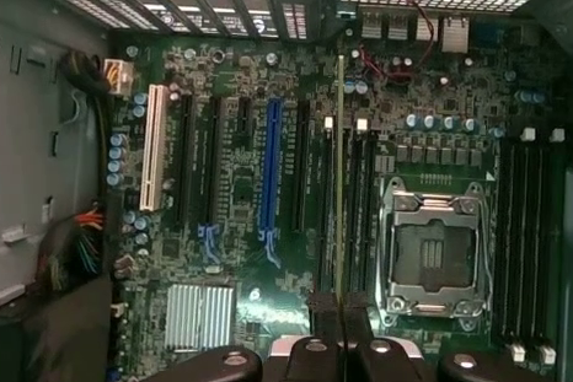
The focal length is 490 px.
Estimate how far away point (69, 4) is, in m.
0.280
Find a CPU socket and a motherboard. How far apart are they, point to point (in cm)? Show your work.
CPU socket: at (432, 263), depth ≈ 33.6 cm
Motherboard: at (387, 170), depth ≈ 34.2 cm
Difference in the image plane ≈ 7.1 cm
Depth difference = 34.2 - 33.6 = 0.6 cm
Distance = sqrt(difference in the image plane^2 + depth difference^2) = sqrt(7.1^2 + 0.6^2) = 7.1 cm
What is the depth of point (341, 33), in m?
0.347
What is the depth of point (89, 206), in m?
0.323
